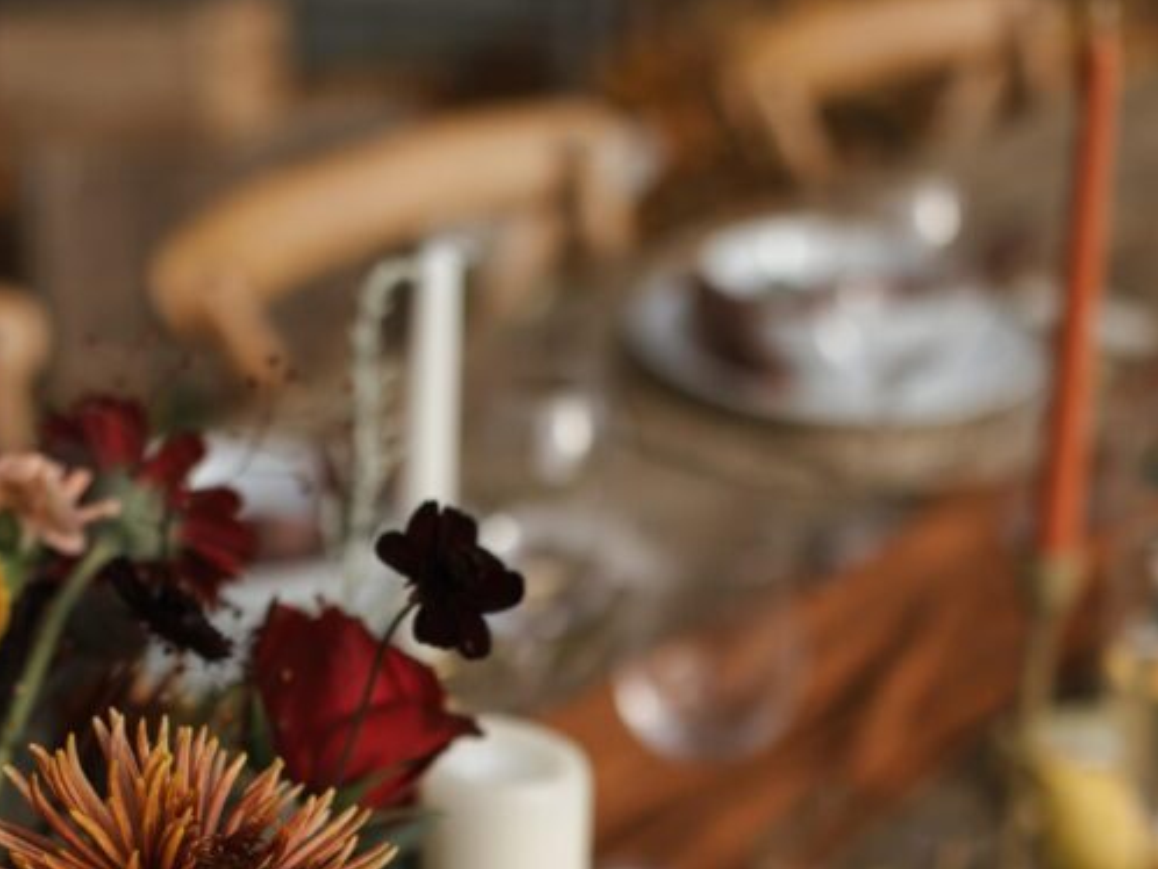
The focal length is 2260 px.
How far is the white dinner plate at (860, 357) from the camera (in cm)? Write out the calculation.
Edge pixels: (625, 339), (1046, 365)
Actual span ≈ 27.2 cm
Span in pixels = √((1046 − 625)² + (365 − 339)²) = 422 px
Depth = focal length × actual span / span in pixels = 2260 × 27.2 / 422 = 145.7 cm
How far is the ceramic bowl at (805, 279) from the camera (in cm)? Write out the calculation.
Edge pixels: (719, 358), (911, 230)
Actual span ≈ 15.2 cm
Span in pixels = √((911 − 719)² + (358 − 230)²) = 231 px
Depth = focal length × actual span / span in pixels = 2260 × 15.2 / 231 = 148.7 cm
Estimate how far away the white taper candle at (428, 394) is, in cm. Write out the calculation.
Edge pixels: (444, 236), (428, 500)
Actual span ≈ 10.0 cm
Span in pixels = √((444 − 428)² + (500 − 236)²) = 264 px
Depth = focal length × actual span / span in pixels = 2260 × 10.0 / 264 = 85.6 cm
